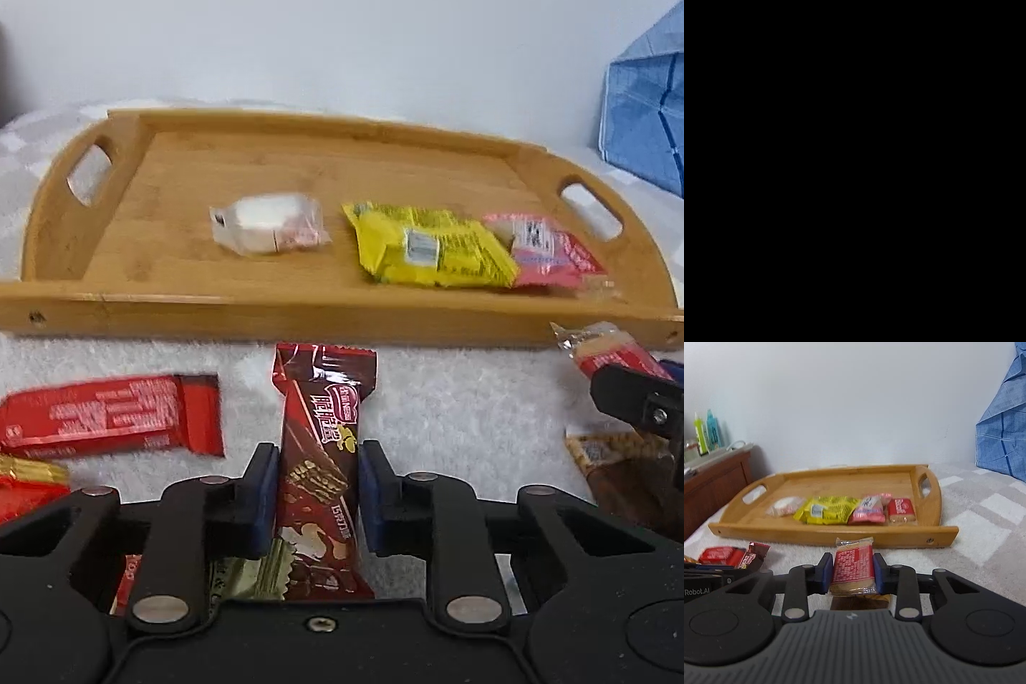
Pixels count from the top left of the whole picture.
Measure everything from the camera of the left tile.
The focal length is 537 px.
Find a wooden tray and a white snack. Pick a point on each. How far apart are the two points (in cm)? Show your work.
Wooden tray: pixel (252, 308), depth ~ 21.8 cm
White snack: pixel (270, 222), depth ~ 26.9 cm
Difference across the image ~ 4.6 cm
Depth difference = 26.9 - 21.8 = 5.1 cm
Distance = sqrt(difference across the image**2 + depth difference**2) = sqrt(4.6**2 + 5.1**2) = 6.9 cm
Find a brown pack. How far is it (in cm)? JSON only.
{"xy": [639, 483], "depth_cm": 18.6}
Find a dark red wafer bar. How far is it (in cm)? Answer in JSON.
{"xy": [320, 448], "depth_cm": 15.4}
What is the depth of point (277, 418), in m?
0.206
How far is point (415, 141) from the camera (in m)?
0.432
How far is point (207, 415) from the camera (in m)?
0.197
